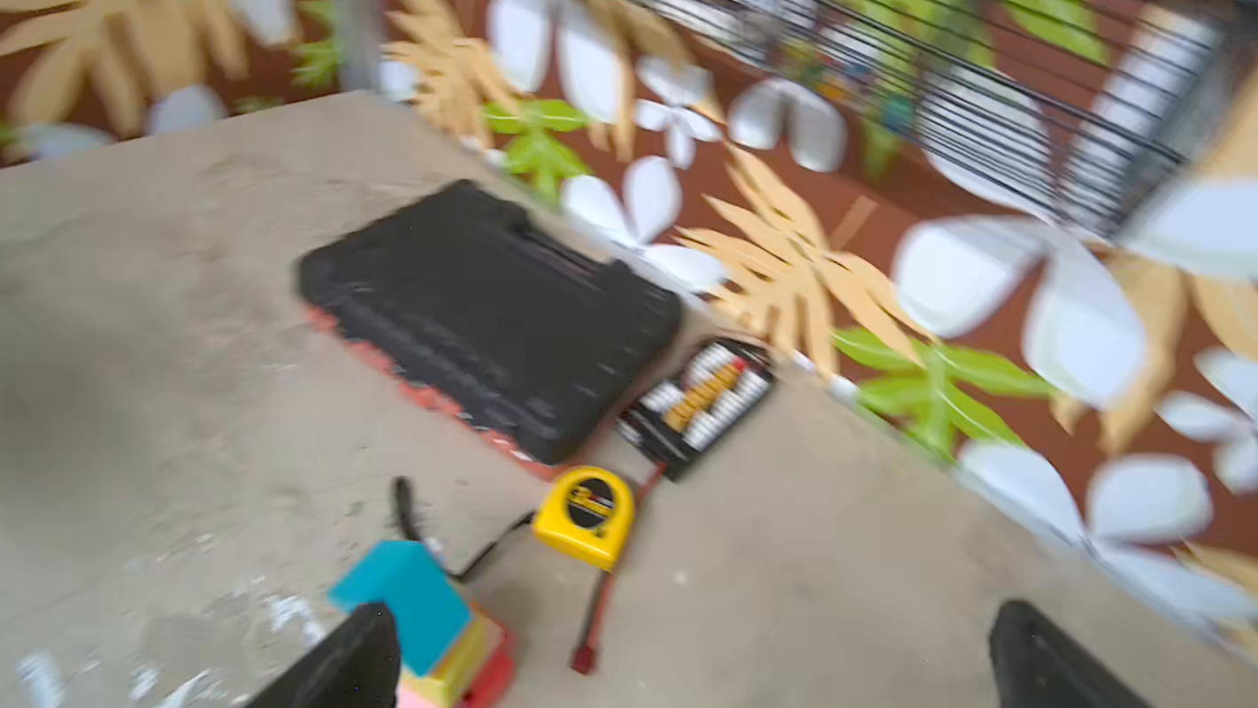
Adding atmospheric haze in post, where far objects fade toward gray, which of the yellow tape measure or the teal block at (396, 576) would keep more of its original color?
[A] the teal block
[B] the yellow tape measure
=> [A]
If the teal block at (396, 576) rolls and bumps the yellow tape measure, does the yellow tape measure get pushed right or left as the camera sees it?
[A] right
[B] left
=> [A]
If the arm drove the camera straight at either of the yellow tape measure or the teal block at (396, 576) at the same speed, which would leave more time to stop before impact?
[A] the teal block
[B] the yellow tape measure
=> [B]
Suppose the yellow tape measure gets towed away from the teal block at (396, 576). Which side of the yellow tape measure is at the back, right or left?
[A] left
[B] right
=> [A]
